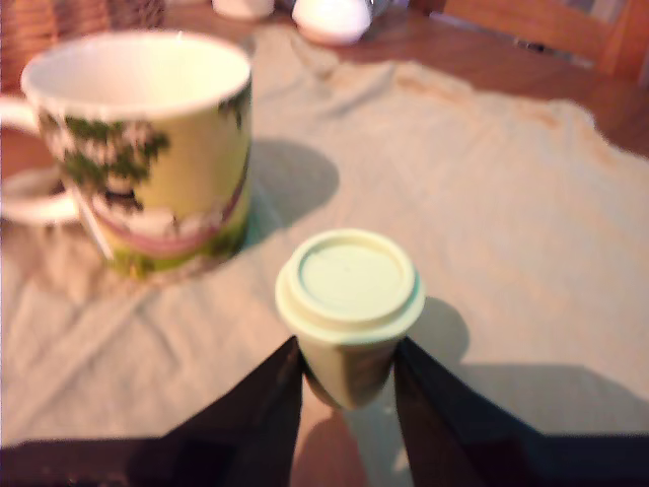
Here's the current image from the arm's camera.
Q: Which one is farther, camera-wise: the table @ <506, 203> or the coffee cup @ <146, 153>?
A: The table
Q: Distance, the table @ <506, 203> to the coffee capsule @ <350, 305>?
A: Around 19.8 cm
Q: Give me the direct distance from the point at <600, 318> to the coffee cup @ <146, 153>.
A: Around 19.8 cm
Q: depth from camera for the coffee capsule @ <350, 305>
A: Around 9.8 cm
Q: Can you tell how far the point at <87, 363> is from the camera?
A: Around 16.3 cm
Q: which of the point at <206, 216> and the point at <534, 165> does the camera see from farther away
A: The point at <534, 165>
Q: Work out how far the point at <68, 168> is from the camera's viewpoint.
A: Around 16.4 cm
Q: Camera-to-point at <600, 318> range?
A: Around 20.3 cm
